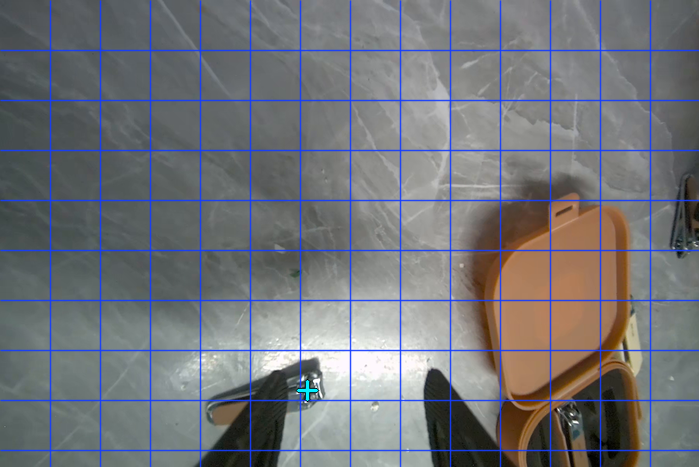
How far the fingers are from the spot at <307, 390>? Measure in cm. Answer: 6.0
